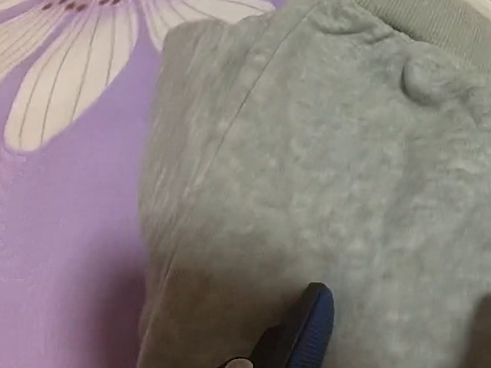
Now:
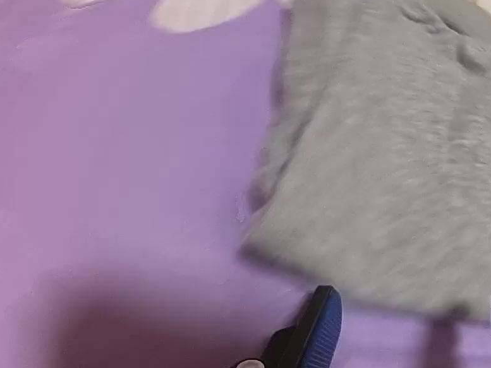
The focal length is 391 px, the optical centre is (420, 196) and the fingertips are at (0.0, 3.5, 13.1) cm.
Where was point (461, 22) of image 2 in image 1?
[410, 21]
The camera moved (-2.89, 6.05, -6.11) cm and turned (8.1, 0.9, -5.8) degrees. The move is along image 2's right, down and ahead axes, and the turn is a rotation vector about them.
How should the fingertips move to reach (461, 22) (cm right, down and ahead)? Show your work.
Match in image 1: (410, 21)
Lens distortion: too large to triangulate
Depth by eye ≈ 24.7 cm
Right of the camera ≈ 2.8 cm
Down from the camera ≈ -11.9 cm
From the fingertips = (right, down, depth) - fingertips = (2.8, -11.9, 24.7) - (0.0, 3.5, 13.1) = (2.8, -15.4, 11.6) cm
Would closing now pinch that exact spot? no
